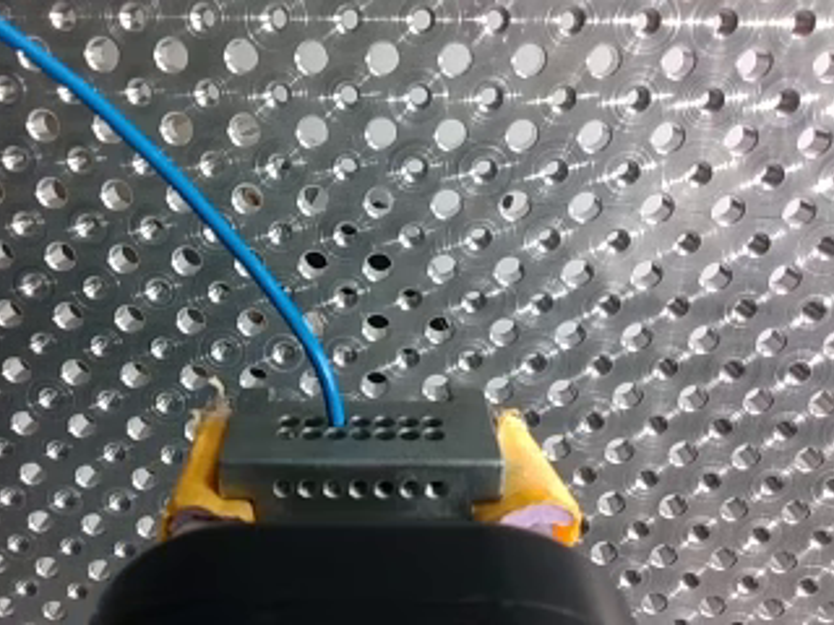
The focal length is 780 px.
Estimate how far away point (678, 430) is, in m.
0.25
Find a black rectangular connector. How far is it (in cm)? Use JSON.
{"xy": [407, 464], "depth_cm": 11.3}
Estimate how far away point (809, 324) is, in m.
0.24
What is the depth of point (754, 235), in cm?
23.0
